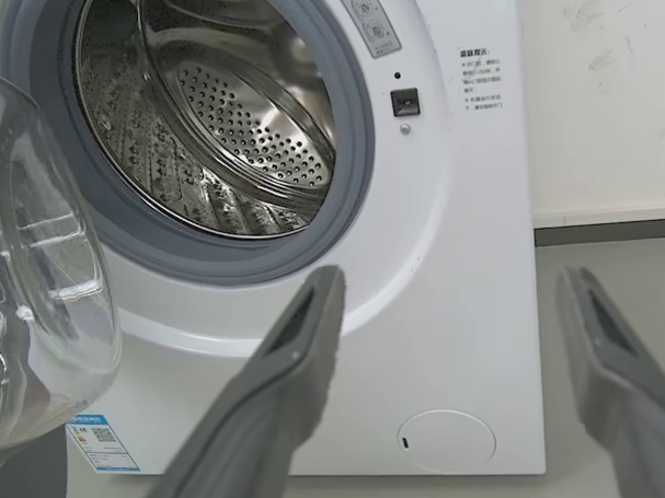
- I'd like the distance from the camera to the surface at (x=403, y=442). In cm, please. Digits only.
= 62.9
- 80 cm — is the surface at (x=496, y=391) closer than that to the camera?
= yep
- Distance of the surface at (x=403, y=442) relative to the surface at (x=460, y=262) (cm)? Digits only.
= 26.1
